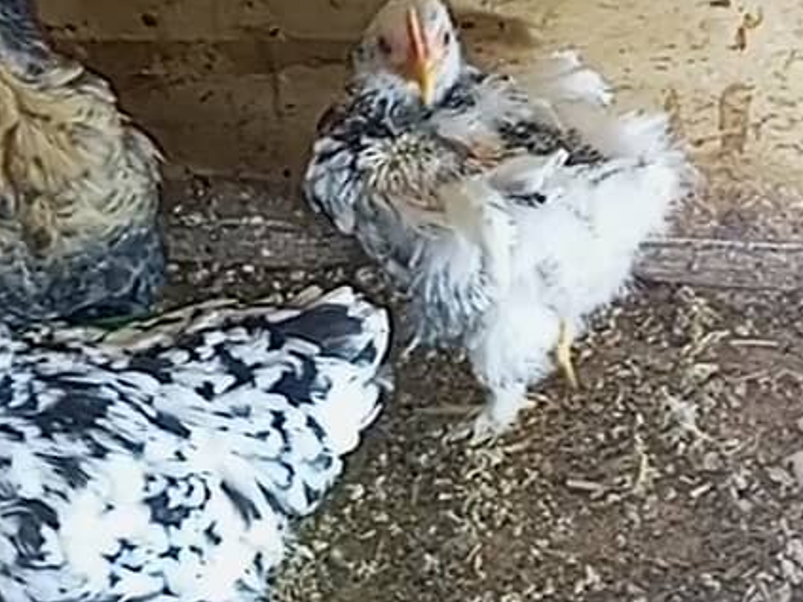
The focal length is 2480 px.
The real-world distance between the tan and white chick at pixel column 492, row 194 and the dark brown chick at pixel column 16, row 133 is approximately 16.7 centimeters.
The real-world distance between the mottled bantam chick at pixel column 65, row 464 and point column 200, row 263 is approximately 22.5 centimeters.
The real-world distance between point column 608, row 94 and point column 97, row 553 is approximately 28.2 centimeters.
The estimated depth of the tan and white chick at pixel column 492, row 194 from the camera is 85.9 centimeters.
